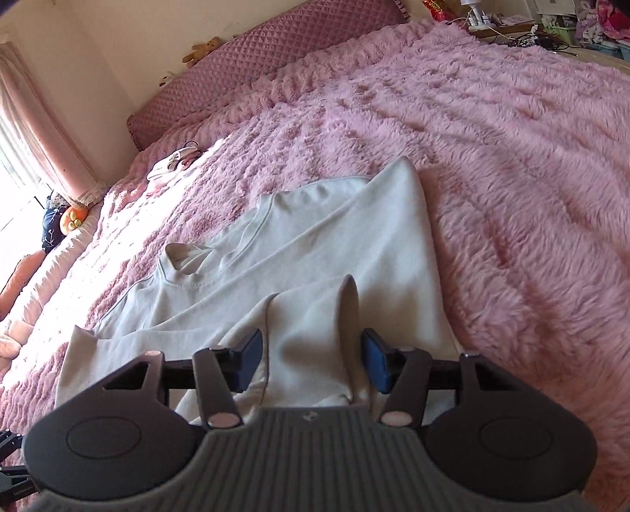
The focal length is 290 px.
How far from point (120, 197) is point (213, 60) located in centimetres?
104.4

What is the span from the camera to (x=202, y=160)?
3.373ft

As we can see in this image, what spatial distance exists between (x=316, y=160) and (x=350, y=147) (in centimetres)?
5.3

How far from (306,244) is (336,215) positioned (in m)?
0.036

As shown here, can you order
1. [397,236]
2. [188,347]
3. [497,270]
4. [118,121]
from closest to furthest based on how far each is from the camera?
[497,270], [397,236], [188,347], [118,121]

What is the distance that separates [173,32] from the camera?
1.461 metres

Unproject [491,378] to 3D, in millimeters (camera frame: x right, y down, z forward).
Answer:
(52, 33, 70)

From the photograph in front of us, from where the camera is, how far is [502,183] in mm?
185

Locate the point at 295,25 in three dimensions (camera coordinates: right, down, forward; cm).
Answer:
(-8.9, -139.3, 129.6)

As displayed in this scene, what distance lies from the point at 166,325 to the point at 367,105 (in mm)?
500

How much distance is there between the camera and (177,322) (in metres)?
0.263

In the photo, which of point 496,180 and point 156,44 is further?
point 156,44

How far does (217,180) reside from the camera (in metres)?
0.634

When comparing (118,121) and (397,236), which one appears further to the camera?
(118,121)

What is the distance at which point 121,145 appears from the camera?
164.5cm

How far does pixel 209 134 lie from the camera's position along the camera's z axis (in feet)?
4.330

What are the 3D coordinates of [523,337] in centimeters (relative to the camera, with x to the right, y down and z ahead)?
(10.0, 3.4, 11.0)

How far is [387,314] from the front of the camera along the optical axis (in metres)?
0.160

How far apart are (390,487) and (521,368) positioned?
0.105 metres

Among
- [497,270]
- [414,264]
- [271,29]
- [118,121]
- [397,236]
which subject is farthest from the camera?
[118,121]

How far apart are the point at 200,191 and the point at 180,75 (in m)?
1.725

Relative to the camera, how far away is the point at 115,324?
34.3 cm

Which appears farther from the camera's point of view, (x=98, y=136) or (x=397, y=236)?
(x=98, y=136)
